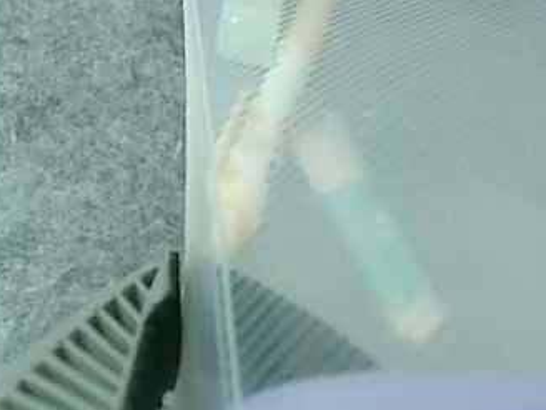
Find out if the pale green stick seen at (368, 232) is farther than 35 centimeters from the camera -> no
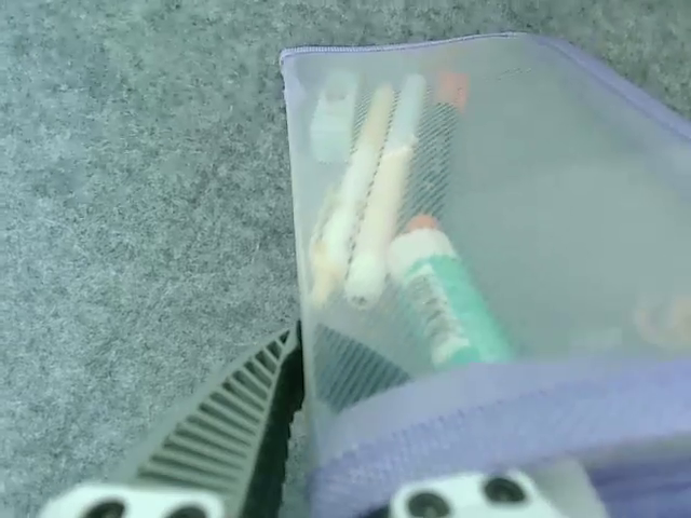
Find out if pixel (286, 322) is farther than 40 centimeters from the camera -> no
